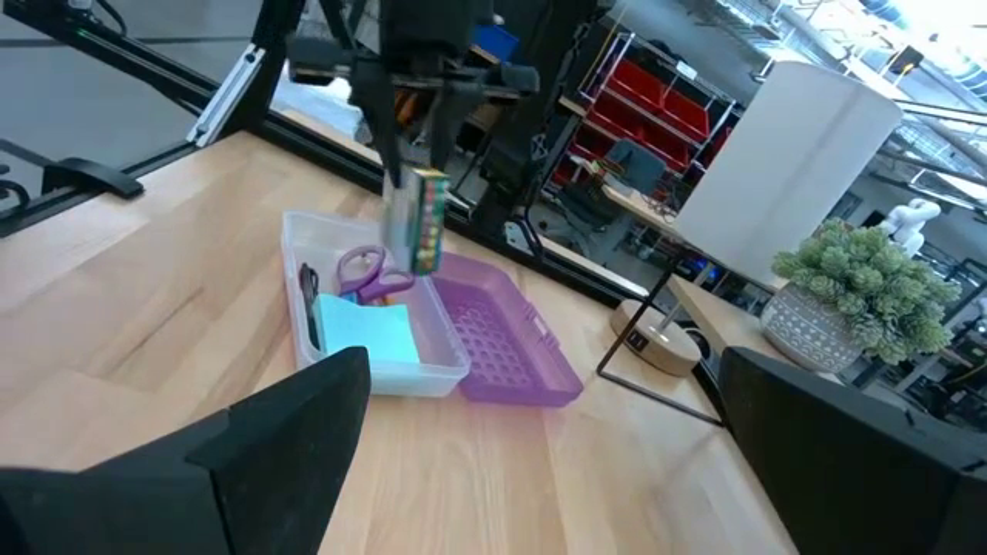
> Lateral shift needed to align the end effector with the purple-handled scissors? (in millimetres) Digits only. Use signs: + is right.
-127
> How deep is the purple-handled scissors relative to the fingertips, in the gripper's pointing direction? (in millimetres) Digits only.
325
